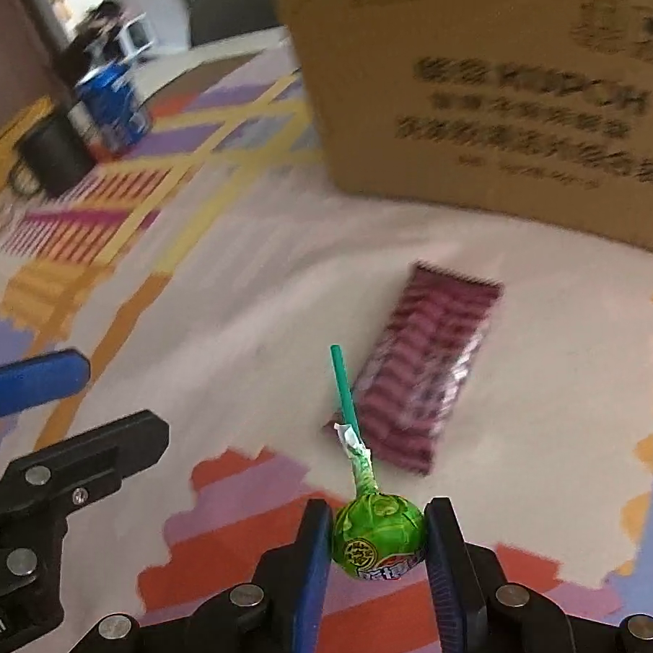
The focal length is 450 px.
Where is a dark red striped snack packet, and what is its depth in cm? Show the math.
Position in the image: (408, 384)
Edge pixels: (374, 347), (463, 383)
Size in the image = √((463 − 374)² + (383 − 347)²) = 96 px
True size ≈ 4.1 cm
Distance from the camera = focal length × true size ÷ size in the image = 450 × 4.1 ÷ 96 = 19.2 cm
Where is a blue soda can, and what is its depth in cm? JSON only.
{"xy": [108, 94], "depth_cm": 33.5}
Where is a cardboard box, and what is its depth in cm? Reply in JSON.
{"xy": [597, 88], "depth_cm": 13.4}
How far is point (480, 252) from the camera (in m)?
0.217
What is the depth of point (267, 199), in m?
0.276
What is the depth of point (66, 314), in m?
0.268
